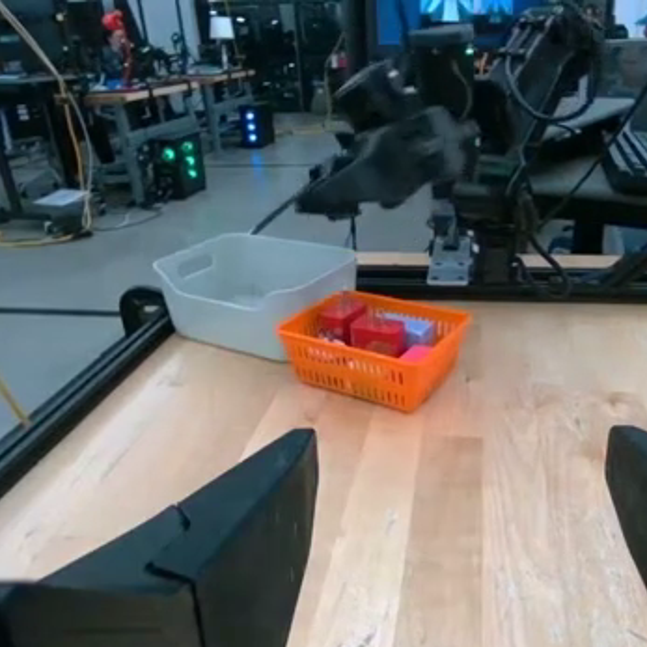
Is the basket located at (x=364, y=373) left or right of the gripper, and by how much in millimetres? Tell me briefly.
=> Best guess: 46 millimetres left.
How far must the end effector move forward until its tips are level with the basket located at (x=364, y=373) in millimetres? Tell me briefly.
=> About 384 millimetres.
